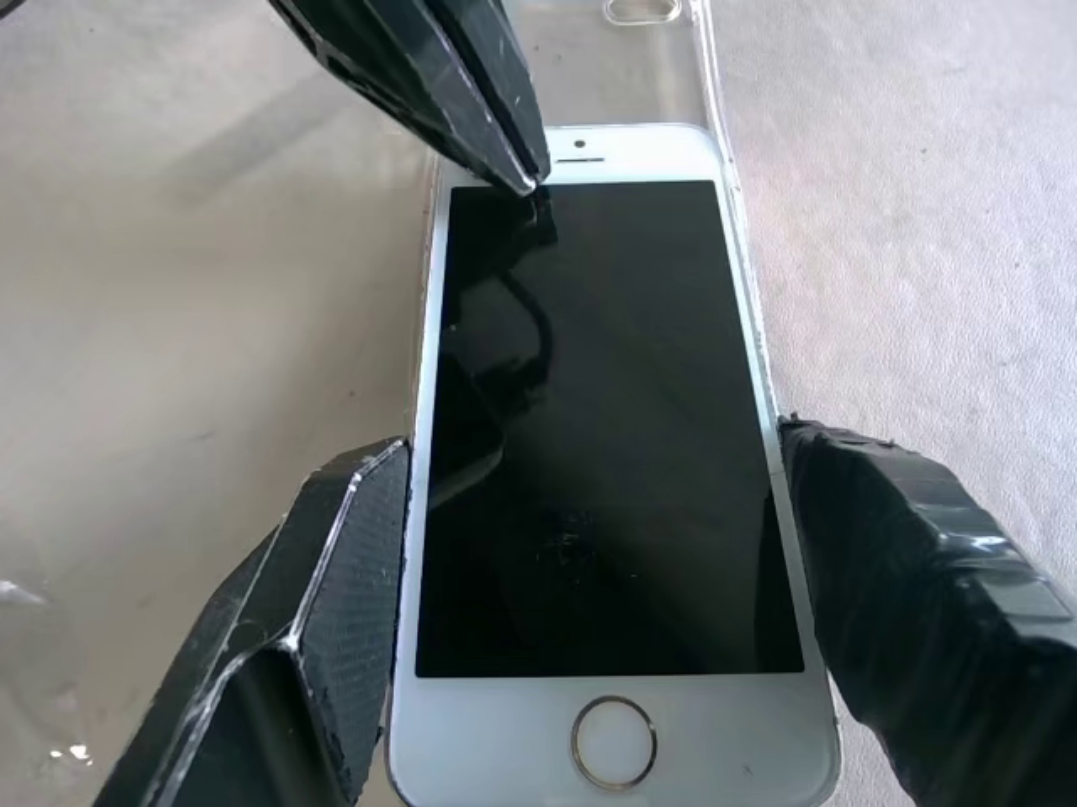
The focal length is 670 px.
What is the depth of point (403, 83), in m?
0.104
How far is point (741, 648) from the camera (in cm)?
8.5
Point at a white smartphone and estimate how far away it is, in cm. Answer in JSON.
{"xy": [608, 643], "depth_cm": 8.6}
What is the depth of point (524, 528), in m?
0.094
